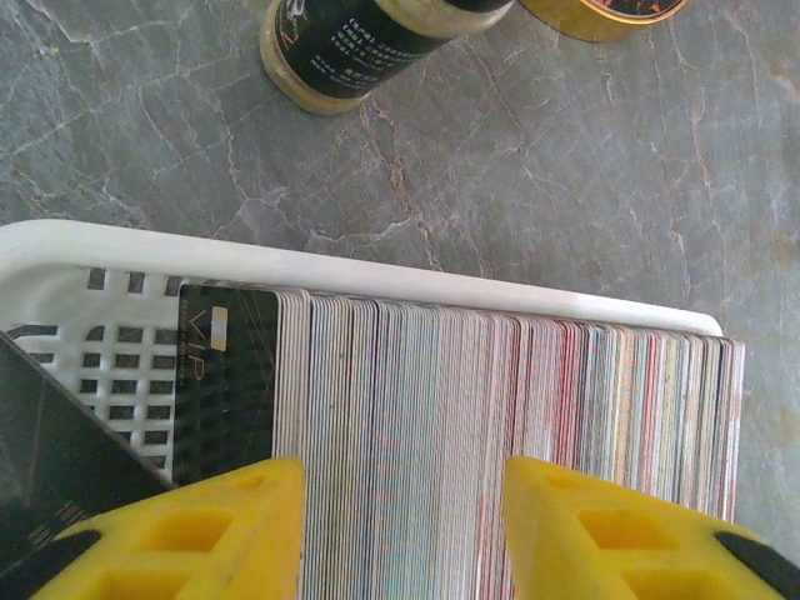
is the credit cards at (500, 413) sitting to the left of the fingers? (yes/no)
No.
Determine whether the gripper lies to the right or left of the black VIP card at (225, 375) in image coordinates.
right
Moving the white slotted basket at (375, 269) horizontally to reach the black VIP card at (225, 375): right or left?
left
